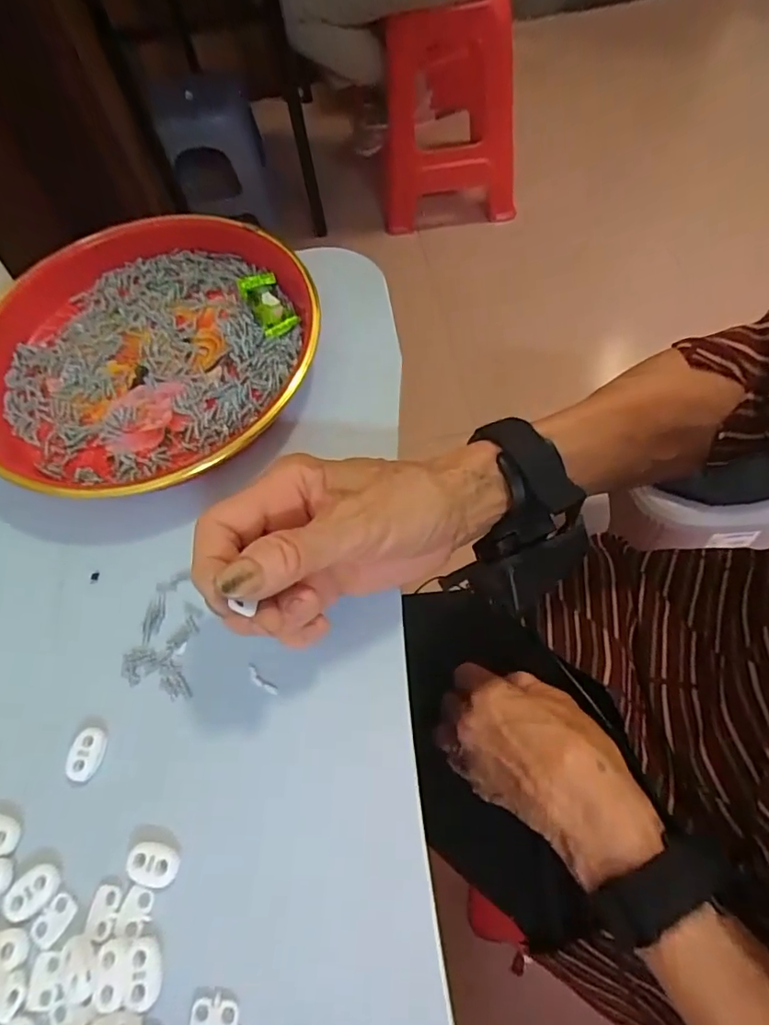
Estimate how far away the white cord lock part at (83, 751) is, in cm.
24.8
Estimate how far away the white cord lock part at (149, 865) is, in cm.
22.4
